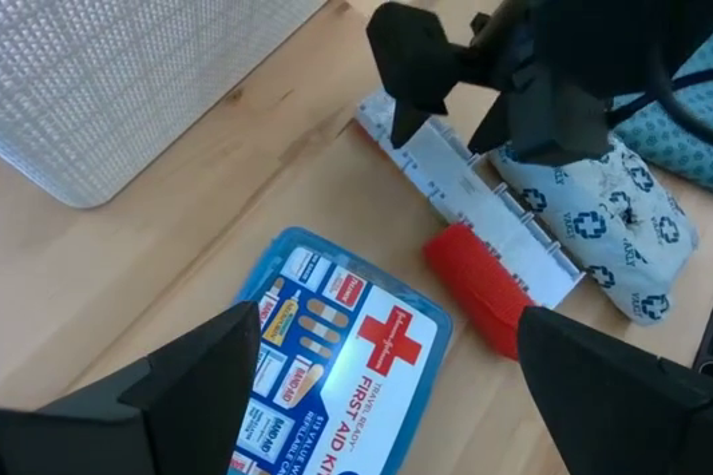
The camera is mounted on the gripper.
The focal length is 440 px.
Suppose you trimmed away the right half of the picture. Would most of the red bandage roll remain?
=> no
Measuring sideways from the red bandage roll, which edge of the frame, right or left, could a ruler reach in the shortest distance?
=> right
